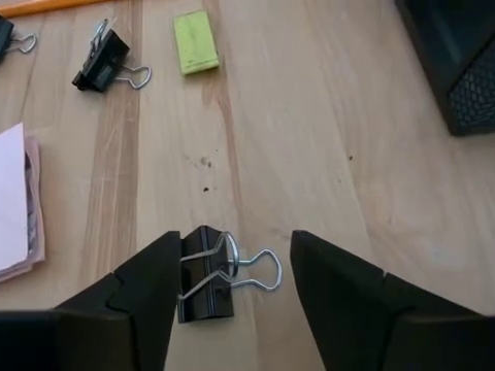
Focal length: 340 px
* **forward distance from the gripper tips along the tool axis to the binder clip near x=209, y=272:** 1.5 centimetres.
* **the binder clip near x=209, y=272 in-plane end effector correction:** 0.8 centimetres left, 2.1 centimetres down.
